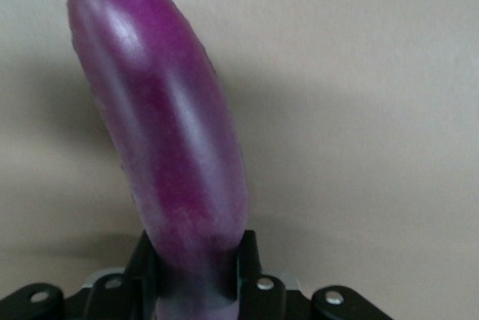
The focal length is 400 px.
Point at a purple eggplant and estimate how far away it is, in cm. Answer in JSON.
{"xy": [145, 65], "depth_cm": 11.1}
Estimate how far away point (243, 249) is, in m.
0.141
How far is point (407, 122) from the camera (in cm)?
18.0
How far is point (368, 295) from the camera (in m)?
0.193
